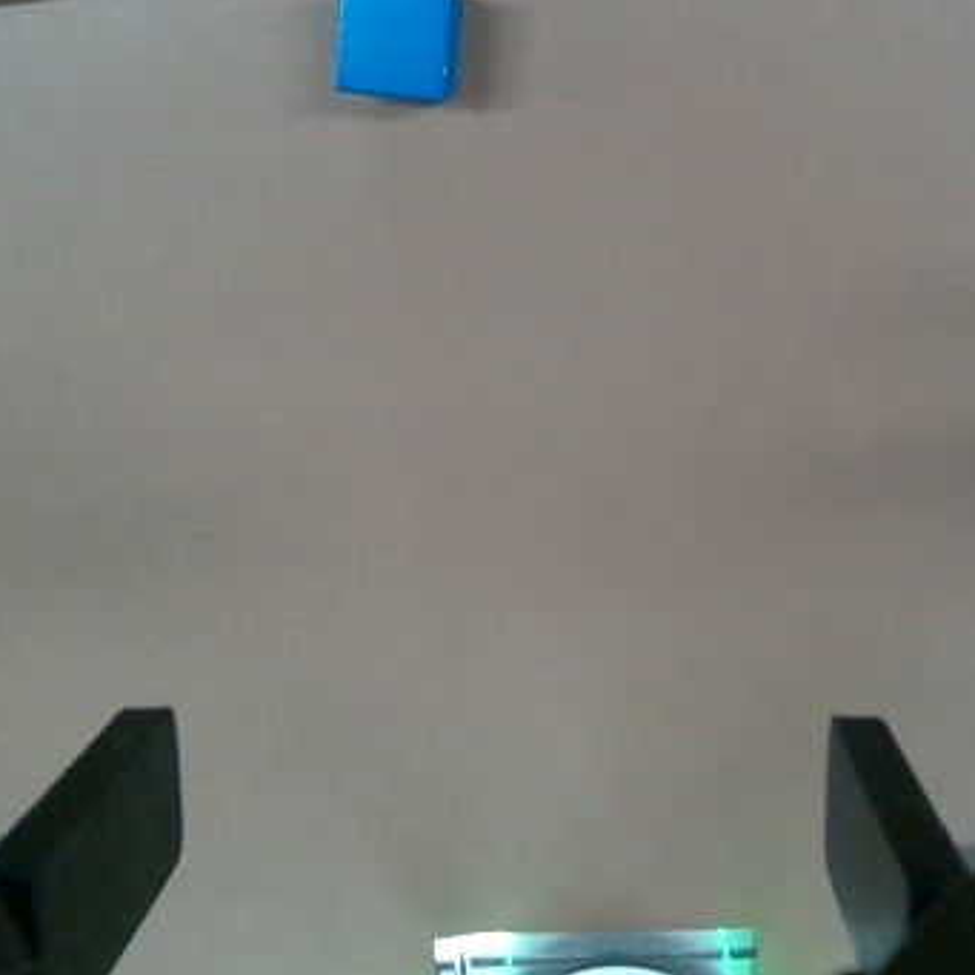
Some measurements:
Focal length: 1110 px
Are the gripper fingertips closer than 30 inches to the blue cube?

Yes

